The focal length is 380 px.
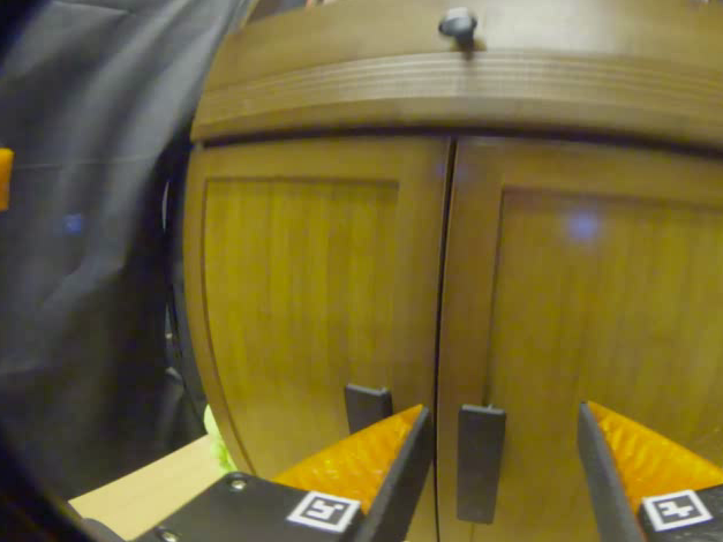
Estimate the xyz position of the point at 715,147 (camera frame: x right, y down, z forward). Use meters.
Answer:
(0.209, -0.091, 0.135)

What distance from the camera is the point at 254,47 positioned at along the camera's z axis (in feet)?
0.89

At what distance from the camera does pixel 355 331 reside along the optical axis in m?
0.28

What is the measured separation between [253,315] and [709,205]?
0.38 m

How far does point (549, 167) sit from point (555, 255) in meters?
0.06

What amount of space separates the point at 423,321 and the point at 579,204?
13.6 cm

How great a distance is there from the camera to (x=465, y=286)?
228mm

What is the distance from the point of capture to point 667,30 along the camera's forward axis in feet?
0.43

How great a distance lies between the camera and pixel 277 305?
1.055 ft

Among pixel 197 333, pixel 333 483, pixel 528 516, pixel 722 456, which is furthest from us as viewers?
pixel 197 333

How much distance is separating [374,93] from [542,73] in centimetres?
11.4

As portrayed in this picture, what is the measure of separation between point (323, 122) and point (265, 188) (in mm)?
82

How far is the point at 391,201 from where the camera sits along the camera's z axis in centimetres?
24.7

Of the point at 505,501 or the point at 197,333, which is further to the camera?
the point at 197,333

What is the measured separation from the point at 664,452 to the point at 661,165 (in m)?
0.19

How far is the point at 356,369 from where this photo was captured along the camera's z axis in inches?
11.53

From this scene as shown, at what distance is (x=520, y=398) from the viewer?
0.23 metres

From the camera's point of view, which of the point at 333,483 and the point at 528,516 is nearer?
the point at 333,483

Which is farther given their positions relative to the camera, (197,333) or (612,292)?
(197,333)

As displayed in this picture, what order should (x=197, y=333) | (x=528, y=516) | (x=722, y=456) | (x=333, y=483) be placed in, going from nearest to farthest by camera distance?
(x=333, y=483) < (x=722, y=456) < (x=528, y=516) < (x=197, y=333)

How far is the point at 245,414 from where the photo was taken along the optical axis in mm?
403

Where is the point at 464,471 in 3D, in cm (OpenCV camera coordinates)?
(6.6, 18.6, 25.2)

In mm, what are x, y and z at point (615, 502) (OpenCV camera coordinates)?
(56, 71, 61)
